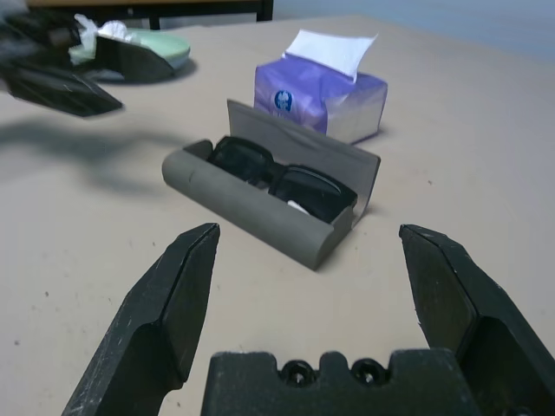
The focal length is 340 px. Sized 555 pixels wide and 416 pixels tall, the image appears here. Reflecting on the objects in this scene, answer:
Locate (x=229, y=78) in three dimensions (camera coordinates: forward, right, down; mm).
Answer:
(505, -70, -191)

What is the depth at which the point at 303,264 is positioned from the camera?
22.3 cm

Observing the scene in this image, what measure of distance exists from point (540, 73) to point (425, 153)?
0.599 metres

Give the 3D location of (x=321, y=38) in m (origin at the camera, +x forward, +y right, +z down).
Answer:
(0.379, 0.050, -0.188)

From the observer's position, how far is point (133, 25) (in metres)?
1.092

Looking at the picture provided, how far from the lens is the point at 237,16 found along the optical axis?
4.662 ft

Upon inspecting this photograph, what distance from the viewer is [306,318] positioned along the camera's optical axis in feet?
0.627

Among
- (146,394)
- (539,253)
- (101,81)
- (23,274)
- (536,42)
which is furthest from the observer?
(536,42)

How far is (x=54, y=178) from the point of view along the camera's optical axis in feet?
0.883

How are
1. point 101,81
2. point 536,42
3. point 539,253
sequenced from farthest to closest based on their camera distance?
point 536,42 → point 101,81 → point 539,253

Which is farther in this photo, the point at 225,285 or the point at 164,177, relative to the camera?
the point at 164,177

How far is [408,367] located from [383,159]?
0.317 metres

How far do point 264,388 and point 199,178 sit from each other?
0.711 feet

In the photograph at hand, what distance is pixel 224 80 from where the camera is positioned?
49.9 centimetres

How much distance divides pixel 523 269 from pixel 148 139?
33.7 centimetres

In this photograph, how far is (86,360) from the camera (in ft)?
0.522

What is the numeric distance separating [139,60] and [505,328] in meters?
0.295

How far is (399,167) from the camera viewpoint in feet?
1.125

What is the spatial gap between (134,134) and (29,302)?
8.04 inches

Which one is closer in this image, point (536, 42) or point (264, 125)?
point (264, 125)

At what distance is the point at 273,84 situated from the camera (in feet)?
1.188

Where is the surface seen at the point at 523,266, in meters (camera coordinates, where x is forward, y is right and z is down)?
(0.244, 0.178, 0.043)
